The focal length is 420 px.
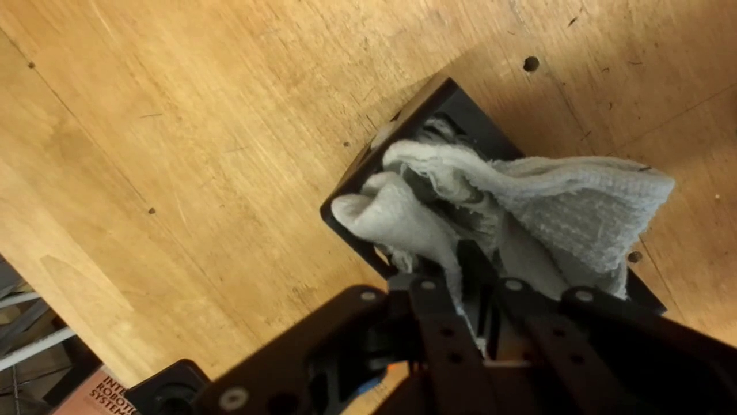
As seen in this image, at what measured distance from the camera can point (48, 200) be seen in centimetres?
34.9

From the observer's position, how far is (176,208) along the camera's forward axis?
338 millimetres

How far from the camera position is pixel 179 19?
29.2 cm

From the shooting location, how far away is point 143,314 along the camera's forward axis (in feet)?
1.226

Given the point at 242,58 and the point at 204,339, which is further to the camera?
the point at 204,339

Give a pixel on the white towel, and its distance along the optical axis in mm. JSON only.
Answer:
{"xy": [512, 184], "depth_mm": 145}

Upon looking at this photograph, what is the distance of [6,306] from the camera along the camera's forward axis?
1450 millimetres

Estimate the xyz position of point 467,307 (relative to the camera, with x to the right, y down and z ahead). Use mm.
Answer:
(35, 35, 150)

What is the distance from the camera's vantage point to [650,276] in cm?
31.2

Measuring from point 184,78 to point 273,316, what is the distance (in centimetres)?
20.0

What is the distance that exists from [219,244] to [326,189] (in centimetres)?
10.2

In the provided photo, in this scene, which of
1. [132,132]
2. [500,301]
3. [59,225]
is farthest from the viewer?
[59,225]

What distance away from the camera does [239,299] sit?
1.174 ft

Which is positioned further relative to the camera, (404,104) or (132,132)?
(132,132)

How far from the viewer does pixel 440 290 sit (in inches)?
4.94

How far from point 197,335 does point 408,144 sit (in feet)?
1.012

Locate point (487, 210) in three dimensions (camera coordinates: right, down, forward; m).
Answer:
(0.047, 0.000, 0.168)

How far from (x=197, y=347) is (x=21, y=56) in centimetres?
26.6
